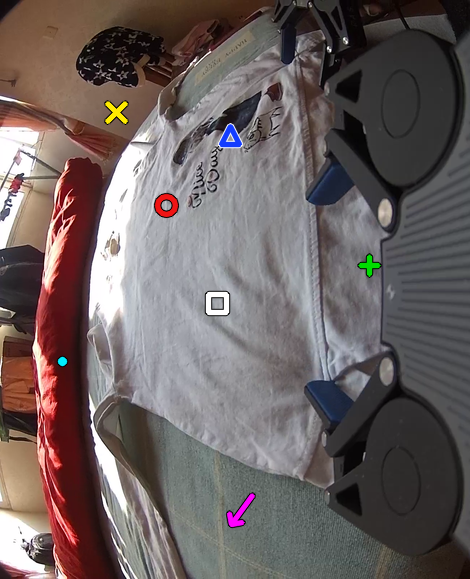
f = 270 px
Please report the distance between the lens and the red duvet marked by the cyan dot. 0.599 meters.
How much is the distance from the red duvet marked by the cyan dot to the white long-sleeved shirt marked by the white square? 0.633 meters.
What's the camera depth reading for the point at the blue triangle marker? 0.265 meters.
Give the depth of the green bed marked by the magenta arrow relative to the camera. 0.166 meters.
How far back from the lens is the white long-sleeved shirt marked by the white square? 0.226 meters.
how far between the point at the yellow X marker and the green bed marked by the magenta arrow 2.142 meters.
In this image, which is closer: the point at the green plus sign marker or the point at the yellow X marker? The point at the green plus sign marker.
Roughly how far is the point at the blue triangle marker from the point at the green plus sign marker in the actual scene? 0.219 meters.
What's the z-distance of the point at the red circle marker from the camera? 0.334 meters.
